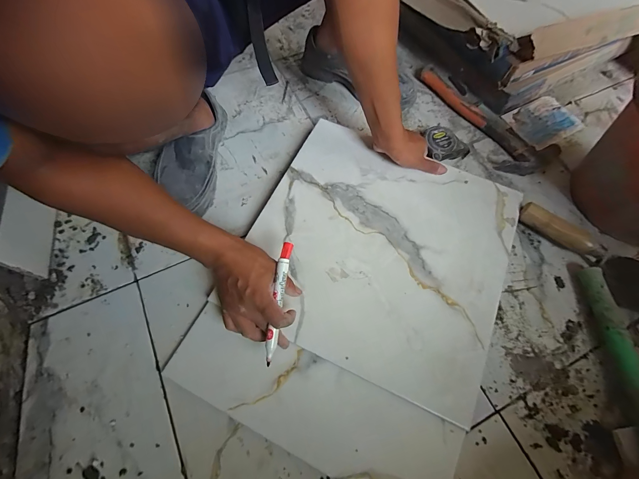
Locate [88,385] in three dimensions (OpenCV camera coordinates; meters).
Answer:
(-0.323, 0.204, 0.420)

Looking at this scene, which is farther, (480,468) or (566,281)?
(566,281)

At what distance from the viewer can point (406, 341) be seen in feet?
1.423

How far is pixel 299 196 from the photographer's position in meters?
0.522

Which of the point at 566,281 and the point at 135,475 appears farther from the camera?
the point at 566,281

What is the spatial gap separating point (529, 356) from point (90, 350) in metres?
0.649

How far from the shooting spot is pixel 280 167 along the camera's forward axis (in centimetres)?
58.1

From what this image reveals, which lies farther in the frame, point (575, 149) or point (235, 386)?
point (575, 149)

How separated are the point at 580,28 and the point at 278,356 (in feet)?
2.610

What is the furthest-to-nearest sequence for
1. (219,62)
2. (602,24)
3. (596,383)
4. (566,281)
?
(602,24) > (566,281) > (596,383) > (219,62)

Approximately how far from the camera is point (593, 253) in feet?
1.620

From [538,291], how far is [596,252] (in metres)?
0.112

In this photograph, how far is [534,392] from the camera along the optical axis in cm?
42.9

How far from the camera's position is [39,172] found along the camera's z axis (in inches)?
12.32

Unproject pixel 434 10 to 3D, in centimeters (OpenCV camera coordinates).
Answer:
(23.7, -47.3, 62.1)

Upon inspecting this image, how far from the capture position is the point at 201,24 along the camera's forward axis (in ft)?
0.976

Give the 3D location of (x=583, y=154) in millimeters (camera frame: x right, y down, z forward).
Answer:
(510, -165, 581)

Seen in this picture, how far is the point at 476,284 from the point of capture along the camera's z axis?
46.5cm

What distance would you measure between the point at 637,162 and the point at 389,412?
50.2 centimetres

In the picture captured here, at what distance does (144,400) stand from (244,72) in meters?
0.675

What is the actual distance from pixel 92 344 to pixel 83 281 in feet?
0.350

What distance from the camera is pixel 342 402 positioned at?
0.404 meters

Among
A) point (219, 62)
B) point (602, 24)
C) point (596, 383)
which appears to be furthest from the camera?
point (602, 24)
